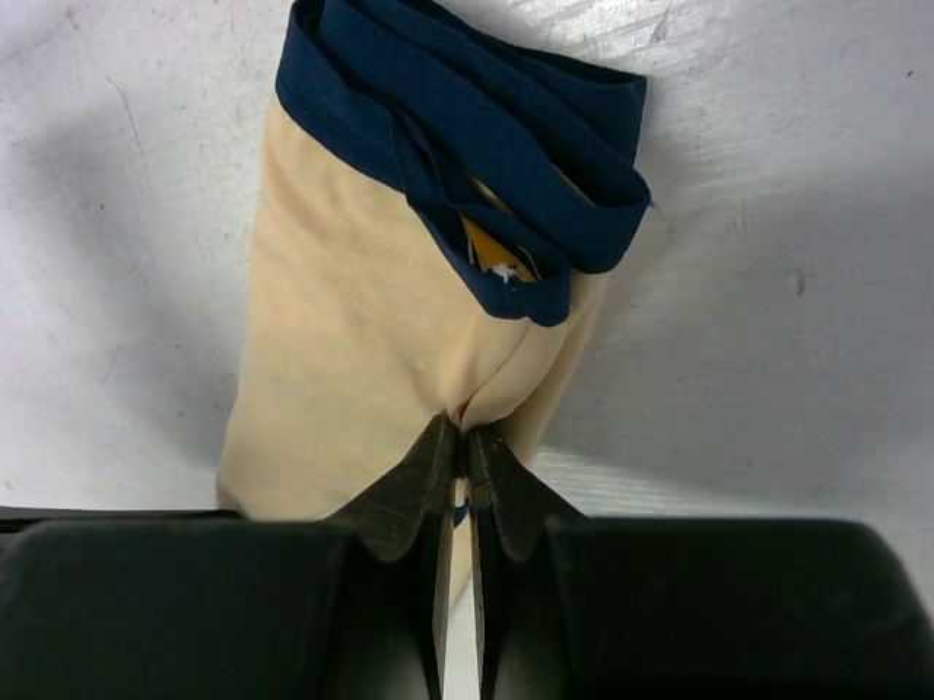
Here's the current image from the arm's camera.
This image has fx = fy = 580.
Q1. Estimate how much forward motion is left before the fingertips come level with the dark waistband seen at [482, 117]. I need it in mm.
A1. 16

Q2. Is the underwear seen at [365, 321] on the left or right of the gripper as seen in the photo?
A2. left

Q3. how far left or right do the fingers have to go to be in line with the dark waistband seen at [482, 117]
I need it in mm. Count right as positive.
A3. 6

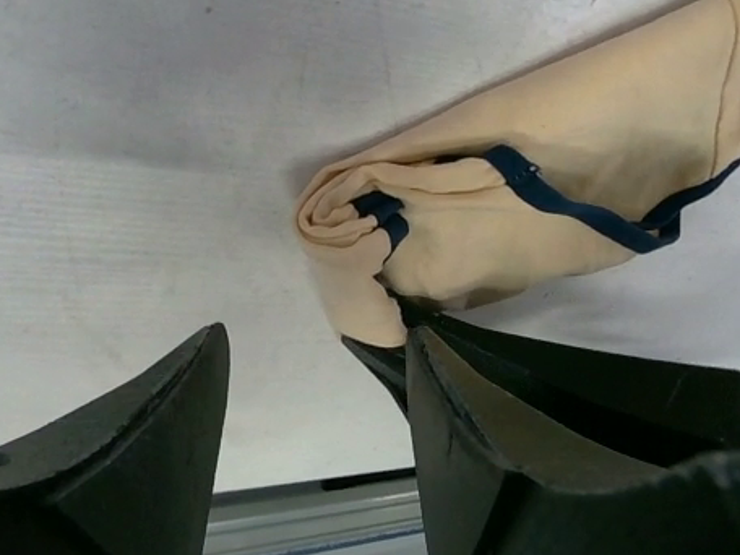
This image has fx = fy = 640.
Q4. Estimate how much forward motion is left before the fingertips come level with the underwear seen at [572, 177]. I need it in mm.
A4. 79

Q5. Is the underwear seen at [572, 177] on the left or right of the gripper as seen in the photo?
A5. right

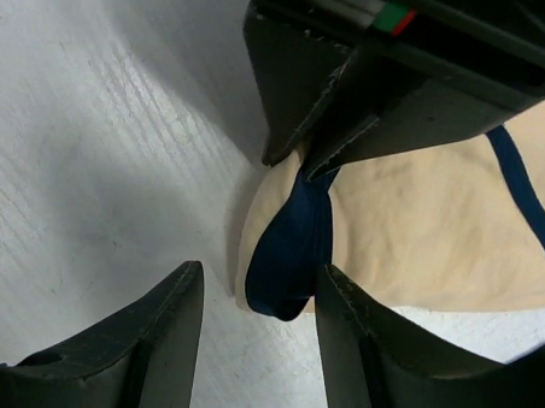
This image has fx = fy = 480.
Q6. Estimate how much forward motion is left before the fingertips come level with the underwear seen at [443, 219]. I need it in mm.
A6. 30

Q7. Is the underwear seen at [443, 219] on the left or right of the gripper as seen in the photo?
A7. right

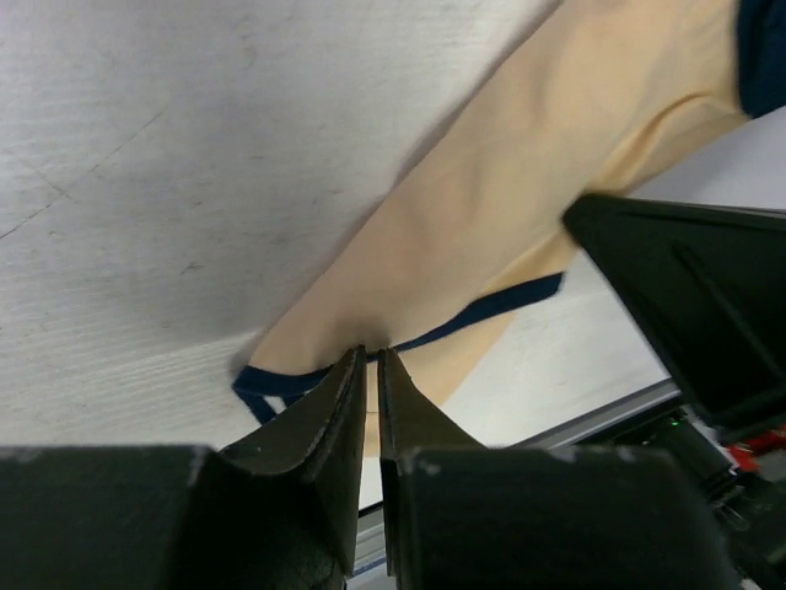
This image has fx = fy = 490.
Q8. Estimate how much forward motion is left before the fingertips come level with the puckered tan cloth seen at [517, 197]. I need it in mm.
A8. 42

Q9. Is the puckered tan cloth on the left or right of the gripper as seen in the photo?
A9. right

